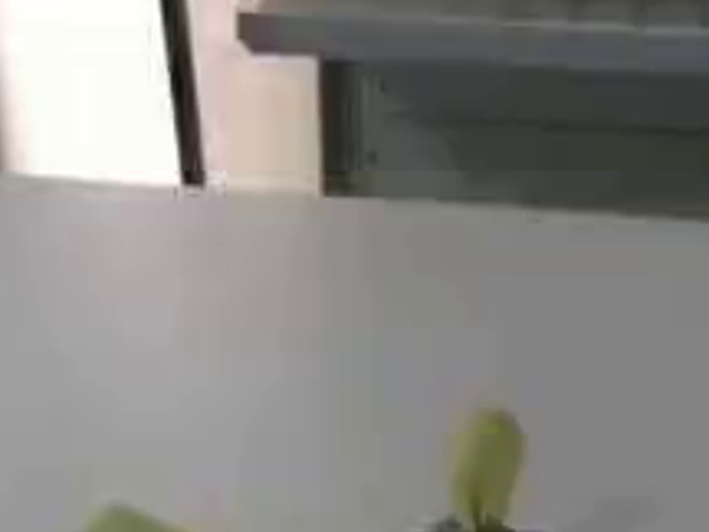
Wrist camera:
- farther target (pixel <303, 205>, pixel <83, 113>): pixel <83, 113>
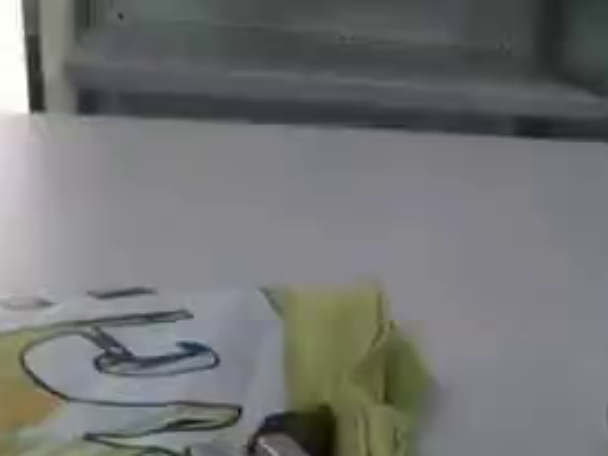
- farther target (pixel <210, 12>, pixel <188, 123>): pixel <210, 12>
